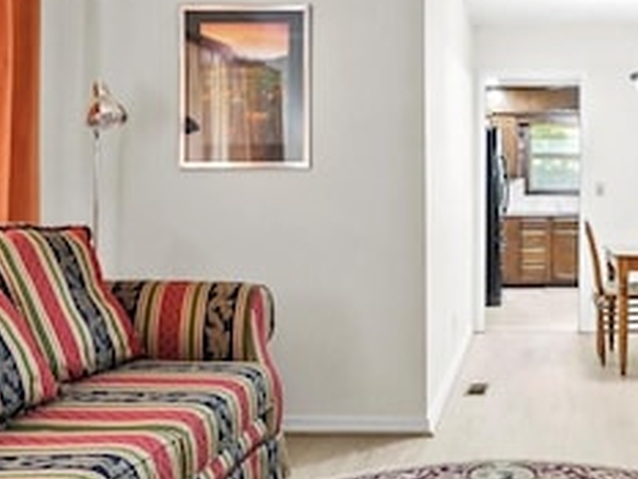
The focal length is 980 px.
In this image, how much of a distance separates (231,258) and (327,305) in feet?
1.53

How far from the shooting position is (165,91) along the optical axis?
4.48m

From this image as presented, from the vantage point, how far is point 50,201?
4438 millimetres

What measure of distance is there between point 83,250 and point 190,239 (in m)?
1.07

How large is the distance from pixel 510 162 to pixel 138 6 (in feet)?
23.5

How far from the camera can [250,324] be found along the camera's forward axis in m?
3.46

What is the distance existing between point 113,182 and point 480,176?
132 inches

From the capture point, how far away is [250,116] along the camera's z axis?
4.40m

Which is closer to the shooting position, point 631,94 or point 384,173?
point 384,173

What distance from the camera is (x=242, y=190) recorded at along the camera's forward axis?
442cm

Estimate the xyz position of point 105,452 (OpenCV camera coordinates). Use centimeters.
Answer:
(-46, 48, 240)

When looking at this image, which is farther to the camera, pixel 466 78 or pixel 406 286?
pixel 466 78

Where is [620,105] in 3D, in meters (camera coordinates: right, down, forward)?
(2.19, -0.98, 6.87)

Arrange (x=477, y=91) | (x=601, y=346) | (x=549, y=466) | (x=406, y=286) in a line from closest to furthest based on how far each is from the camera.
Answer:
(x=549, y=466) → (x=406, y=286) → (x=601, y=346) → (x=477, y=91)

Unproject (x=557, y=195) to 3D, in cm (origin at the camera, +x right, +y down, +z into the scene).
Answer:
(270, -50, 1090)

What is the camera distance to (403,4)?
13.8ft

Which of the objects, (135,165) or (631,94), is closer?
(135,165)

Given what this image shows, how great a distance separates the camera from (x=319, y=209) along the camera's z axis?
171 inches

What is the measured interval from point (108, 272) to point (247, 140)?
828 millimetres

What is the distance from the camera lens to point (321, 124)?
4.33 metres

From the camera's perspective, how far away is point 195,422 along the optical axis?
2.77 metres

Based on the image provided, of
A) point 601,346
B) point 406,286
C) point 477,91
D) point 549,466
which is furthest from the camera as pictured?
point 477,91

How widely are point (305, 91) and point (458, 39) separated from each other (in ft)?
6.49
